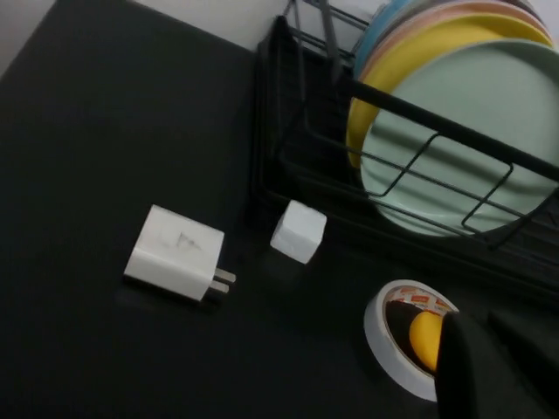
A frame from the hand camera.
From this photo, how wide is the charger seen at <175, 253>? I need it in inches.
~2.8 in.
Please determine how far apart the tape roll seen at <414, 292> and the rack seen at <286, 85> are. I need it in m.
~0.298 m.
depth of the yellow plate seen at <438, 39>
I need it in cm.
~43.5 cm.
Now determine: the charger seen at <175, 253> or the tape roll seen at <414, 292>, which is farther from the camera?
The tape roll.
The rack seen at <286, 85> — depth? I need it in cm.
~61.4 cm.
